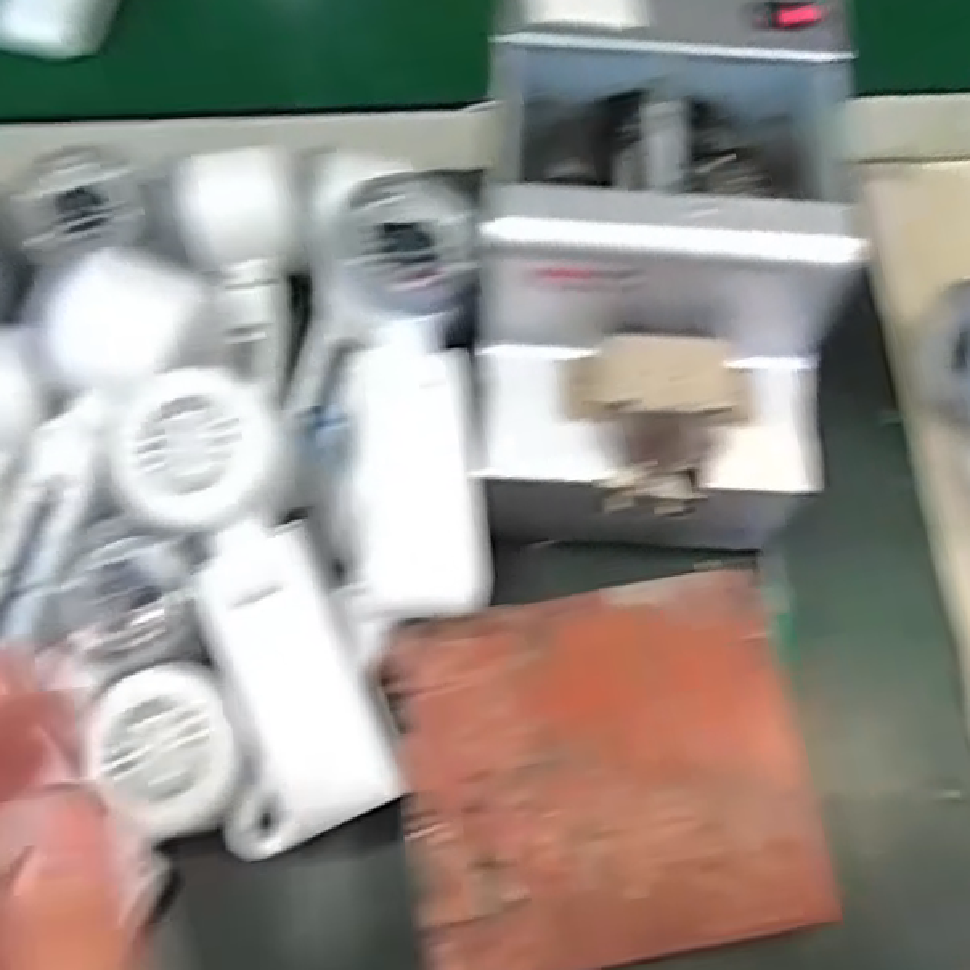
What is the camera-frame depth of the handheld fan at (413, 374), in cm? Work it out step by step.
Edges: (393, 184), (440, 616)
Physical size across the line of sight ≈ 16.4 cm
Apparent size = √((440 - 393)² + (616 - 184)²) = 435 px
Focal length ≈ 1070 px
Distance from the camera = focal length × physical size / apparent size = 1070 × 16.4 / 435 = 40.3 cm
